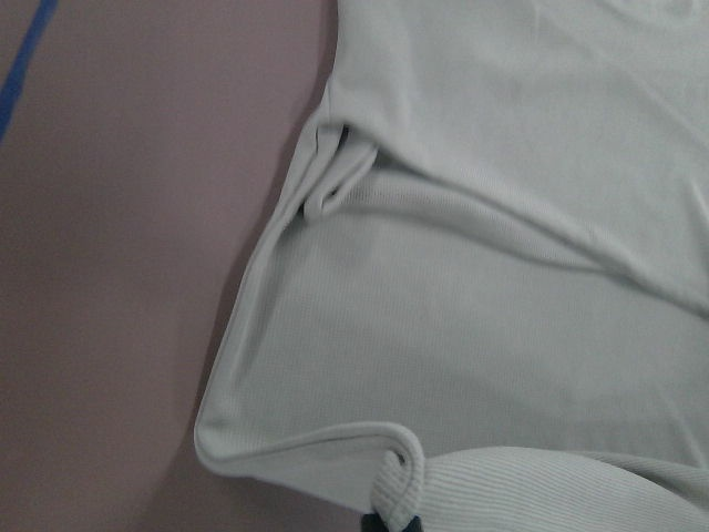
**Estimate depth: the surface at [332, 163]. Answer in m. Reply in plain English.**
It's about 0.335 m away.

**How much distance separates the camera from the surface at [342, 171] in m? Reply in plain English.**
I'd say 0.336 m.

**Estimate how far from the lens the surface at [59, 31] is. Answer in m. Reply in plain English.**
0.292 m or so.

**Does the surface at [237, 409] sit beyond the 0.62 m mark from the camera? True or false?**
False

